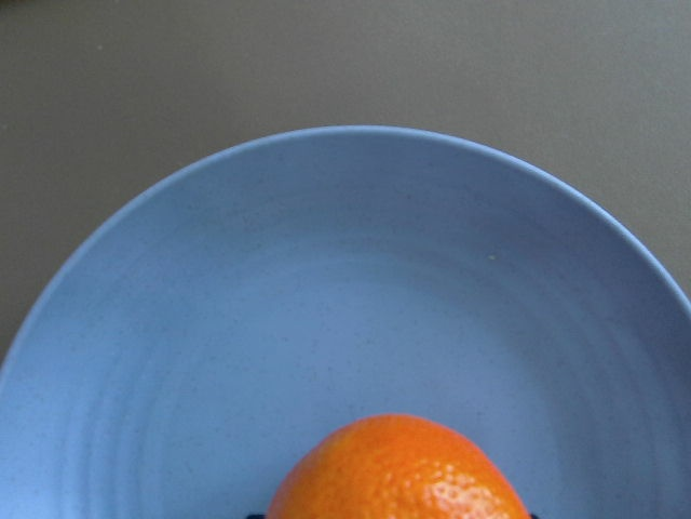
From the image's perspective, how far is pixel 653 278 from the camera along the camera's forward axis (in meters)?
0.14

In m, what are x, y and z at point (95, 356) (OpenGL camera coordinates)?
(-0.081, -0.032, -0.161)

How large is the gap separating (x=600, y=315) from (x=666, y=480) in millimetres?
52

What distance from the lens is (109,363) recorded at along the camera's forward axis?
6.46 inches

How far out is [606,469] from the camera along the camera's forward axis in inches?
6.26

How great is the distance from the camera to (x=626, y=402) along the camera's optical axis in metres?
0.15

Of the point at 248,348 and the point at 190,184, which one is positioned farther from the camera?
the point at 248,348

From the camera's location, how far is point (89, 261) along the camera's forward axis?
146mm

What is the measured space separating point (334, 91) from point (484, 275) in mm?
86

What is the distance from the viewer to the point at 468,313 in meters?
0.17

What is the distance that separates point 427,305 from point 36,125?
16.0 cm

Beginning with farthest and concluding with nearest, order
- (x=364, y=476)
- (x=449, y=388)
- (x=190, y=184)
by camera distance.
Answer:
(x=449, y=388)
(x=190, y=184)
(x=364, y=476)

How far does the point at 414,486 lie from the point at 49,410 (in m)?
0.12

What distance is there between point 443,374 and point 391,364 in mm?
18

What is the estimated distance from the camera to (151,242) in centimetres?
15.3

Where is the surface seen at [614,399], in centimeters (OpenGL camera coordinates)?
(8.4, -4.5, -15.7)

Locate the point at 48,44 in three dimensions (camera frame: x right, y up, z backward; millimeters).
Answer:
(-114, 81, -190)

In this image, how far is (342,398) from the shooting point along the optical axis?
0.17 meters

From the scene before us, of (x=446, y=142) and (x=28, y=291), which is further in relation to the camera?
(x=28, y=291)

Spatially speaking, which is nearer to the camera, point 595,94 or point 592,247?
point 592,247

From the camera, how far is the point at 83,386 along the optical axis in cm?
16.1

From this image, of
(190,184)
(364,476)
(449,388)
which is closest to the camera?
(364,476)

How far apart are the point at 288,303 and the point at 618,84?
0.14 meters
